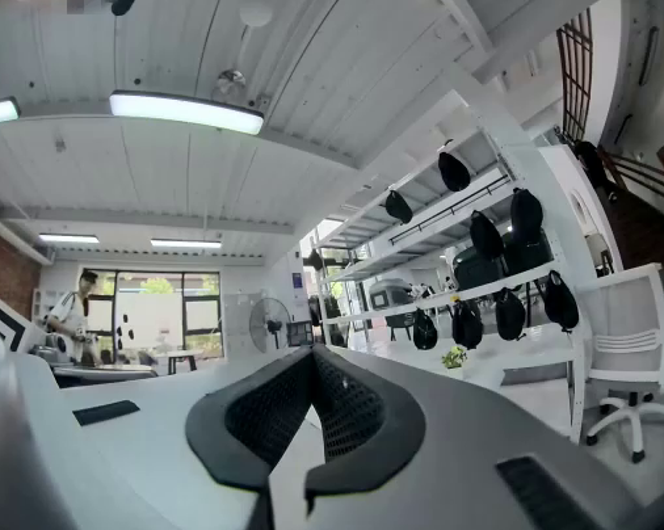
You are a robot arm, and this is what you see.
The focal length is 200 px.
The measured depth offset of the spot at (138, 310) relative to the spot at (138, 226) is 0.99 m.
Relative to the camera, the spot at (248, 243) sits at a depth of 4.21 m.
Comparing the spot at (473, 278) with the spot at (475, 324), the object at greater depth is the spot at (473, 278).
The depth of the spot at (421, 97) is 1.53 m.
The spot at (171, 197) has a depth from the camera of 2.18 m.
